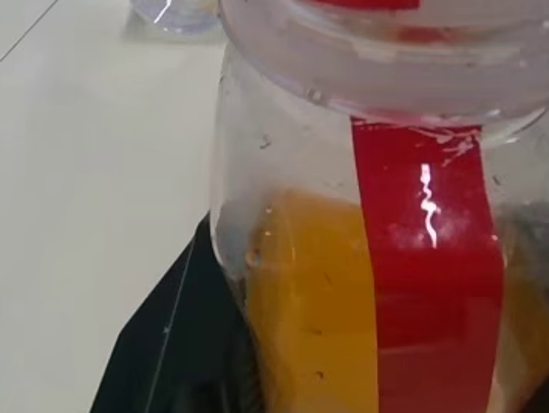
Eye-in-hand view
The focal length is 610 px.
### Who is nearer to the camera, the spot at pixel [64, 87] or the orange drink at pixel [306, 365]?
orange drink at pixel [306, 365]

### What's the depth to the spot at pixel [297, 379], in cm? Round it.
7

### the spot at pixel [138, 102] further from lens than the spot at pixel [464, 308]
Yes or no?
yes

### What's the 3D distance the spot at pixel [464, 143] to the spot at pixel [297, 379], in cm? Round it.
3

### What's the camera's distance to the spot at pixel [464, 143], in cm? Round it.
6

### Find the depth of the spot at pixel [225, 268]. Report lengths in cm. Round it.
7

